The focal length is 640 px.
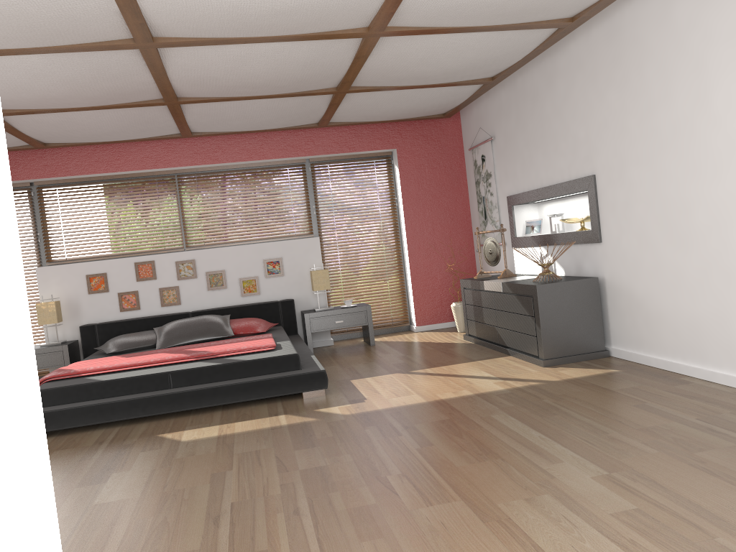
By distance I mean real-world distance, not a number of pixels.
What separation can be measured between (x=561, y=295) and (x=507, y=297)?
1.95 ft

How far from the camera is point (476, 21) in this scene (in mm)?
4014

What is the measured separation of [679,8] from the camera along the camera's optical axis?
369cm

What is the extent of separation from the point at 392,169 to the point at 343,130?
0.75 metres

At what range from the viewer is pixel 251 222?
713 centimetres

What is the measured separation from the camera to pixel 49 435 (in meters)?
4.32

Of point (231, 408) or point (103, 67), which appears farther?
point (231, 408)

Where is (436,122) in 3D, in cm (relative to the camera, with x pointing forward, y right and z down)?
(731, 79, -176)

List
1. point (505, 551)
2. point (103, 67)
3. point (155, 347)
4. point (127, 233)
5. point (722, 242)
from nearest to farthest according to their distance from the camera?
point (505, 551), point (722, 242), point (103, 67), point (155, 347), point (127, 233)

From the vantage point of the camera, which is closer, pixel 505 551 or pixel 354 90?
pixel 505 551

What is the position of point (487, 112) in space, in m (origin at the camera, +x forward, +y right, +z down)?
(6.58, 1.24, -1.69)

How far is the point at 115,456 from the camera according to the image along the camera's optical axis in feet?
11.9

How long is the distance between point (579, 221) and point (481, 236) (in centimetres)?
200

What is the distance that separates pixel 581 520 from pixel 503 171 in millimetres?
4628

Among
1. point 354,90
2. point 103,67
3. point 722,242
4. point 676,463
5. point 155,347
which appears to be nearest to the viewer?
point 676,463

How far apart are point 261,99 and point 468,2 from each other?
7.56ft

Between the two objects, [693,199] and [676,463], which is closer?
[676,463]

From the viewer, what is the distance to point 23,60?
3.79 meters

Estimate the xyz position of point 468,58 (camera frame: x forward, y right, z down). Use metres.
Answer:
(4.72, 0.75, -1.61)

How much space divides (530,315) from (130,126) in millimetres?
3819

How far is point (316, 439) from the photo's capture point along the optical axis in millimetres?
3512

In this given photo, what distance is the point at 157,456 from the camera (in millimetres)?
3527

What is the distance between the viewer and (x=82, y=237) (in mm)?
6780
